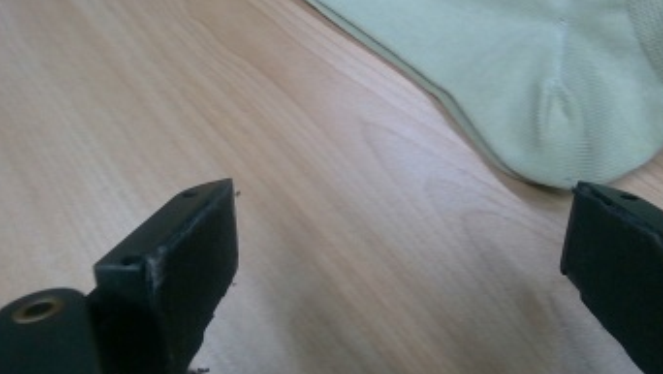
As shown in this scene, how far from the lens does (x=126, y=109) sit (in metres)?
0.166

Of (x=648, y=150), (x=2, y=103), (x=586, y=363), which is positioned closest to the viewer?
(x=586, y=363)

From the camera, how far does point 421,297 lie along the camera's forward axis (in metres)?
0.114

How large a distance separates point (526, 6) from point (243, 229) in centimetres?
13.3

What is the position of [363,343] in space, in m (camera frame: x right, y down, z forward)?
(0.009, 0.041, 0.111)

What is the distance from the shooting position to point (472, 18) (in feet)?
0.533

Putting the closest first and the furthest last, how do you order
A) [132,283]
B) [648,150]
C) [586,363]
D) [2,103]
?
[132,283], [586,363], [648,150], [2,103]

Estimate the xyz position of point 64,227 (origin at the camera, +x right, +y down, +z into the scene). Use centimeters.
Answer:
(-8.9, 1.4, 14.6)

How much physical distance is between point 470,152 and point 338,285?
0.197 ft

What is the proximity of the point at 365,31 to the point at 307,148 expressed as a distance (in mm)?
58

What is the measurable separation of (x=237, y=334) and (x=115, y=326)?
0.055 meters

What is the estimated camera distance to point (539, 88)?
0.141m

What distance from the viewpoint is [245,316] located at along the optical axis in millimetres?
119

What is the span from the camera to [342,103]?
0.500 ft

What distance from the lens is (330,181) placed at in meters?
0.137

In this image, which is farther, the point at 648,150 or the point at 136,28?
the point at 136,28

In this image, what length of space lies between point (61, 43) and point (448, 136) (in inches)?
6.90

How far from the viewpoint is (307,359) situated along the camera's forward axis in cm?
11.1

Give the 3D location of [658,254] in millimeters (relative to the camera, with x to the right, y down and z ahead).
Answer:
(53, 11, 65)

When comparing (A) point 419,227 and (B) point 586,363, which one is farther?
(A) point 419,227

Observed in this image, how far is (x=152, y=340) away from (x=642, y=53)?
0.164m

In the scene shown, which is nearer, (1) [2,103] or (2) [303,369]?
(2) [303,369]

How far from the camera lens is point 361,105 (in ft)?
0.494
